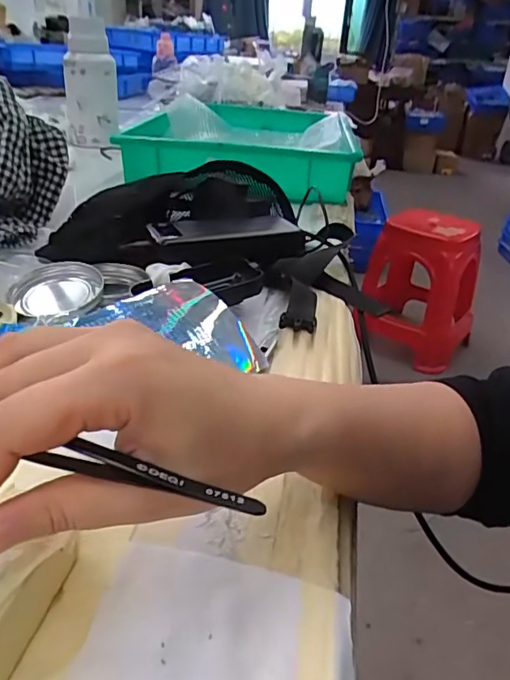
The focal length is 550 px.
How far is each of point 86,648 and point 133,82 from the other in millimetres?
2157

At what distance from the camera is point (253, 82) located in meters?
1.57

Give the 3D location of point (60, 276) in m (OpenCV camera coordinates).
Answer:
(-0.176, -0.057, 0.493)

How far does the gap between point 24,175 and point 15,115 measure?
2.40 inches

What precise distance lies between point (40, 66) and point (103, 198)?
1589mm

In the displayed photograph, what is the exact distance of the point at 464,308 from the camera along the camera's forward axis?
188.5 centimetres

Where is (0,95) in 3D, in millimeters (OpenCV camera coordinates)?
(-267, -256, 571)

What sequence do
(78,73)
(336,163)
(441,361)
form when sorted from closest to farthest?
(336,163), (78,73), (441,361)

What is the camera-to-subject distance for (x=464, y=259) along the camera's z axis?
1.83 meters

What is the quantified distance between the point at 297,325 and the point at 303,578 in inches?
8.83

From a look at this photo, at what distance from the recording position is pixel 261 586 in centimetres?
24.6

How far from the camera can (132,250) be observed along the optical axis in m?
0.53

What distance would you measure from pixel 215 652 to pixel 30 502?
0.330 ft

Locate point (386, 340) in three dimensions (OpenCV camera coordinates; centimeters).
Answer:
(43.4, 0.1, 180.1)

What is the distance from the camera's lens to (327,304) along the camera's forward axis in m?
0.50

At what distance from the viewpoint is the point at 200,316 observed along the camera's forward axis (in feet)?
1.40

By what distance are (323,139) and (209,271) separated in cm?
68.0

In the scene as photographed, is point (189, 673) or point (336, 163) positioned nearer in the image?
point (189, 673)

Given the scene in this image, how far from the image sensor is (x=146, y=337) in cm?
19.7

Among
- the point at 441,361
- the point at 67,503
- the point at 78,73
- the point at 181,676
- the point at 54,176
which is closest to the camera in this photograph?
the point at 67,503

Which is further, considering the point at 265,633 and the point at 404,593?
the point at 404,593

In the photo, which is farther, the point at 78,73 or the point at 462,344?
the point at 462,344

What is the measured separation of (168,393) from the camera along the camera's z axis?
185 mm
